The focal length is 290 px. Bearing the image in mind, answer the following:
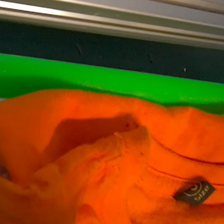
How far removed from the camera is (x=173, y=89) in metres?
0.21

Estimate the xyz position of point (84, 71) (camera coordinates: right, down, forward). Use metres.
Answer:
(-0.017, -0.021, 0.165)

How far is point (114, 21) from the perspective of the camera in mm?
245

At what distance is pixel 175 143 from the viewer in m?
0.19

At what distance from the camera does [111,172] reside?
0.445 feet

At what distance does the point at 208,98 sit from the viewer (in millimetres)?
229

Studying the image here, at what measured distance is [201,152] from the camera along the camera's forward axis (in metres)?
0.20

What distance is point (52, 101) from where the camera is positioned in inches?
5.32

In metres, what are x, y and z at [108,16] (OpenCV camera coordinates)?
(-0.004, -0.072, 0.236)

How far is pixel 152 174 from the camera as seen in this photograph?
0.18 metres

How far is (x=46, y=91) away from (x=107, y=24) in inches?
4.96

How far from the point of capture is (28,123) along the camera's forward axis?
12.3 cm

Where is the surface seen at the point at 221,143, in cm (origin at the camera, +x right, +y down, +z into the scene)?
(6.2, 1.7, 20.9)
